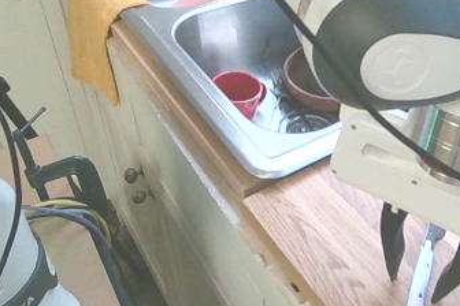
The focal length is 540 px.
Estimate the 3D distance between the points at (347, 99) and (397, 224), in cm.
19.6
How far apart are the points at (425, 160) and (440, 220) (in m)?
0.061
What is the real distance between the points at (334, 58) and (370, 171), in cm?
17.8
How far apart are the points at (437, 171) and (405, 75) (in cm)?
12.4
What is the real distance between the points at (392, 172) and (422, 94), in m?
0.142
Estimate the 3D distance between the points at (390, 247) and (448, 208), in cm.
8.6
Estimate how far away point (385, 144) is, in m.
0.442
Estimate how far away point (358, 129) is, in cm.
45.1
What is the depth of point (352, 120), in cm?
45.2
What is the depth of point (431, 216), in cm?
44.3
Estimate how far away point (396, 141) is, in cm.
43.4
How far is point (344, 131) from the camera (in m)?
0.461
